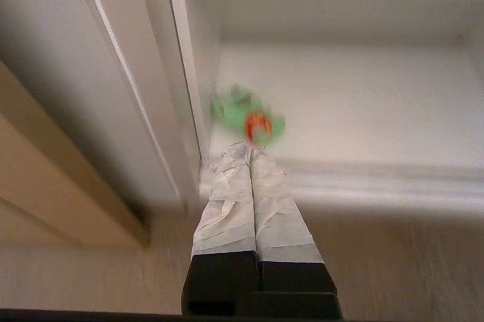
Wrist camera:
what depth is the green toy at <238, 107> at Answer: Roughly 73.5cm.
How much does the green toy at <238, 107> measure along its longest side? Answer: I'd guess 17.5cm.
